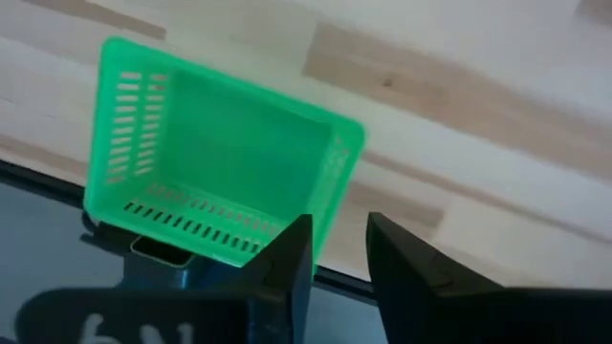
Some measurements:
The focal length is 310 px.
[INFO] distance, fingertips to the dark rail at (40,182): 29 cm
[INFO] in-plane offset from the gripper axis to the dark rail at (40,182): left 24 cm; down 4 cm
